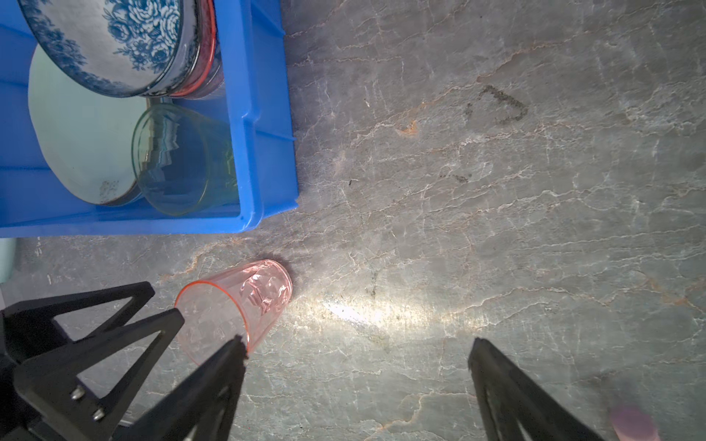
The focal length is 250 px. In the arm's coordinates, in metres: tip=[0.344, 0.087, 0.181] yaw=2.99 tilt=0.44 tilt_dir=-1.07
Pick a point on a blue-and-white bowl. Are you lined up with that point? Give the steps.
Blue-and-white bowl: at (123, 46)
Where the gripper would land: (398, 243)
Offset right in the image ≈ -0.217 m
Offset up in the image ≈ 0.163 m
Image right, in the arm's axes = (cos(yaw), sin(yaw)) = (cos(2.99), sin(2.99)) = (-0.989, 0.151)
Image up, in the arm's axes = (-sin(yaw), cos(yaw)) = (-0.151, -0.989)
Move = offset right * image right + offset up * image up = -0.217 * (-0.989, 0.151) + 0.163 * (-0.151, -0.989) = (0.190, -0.194) m
Target = tip + move = (0.344, 0.087) + (0.190, -0.194) = (0.534, -0.107) m
Length of the move = sqrt(0.190^2 + (-0.194)^2) = 0.272 m
Lined up (within 0.02 m)? 0.272 >= 0.02, so no
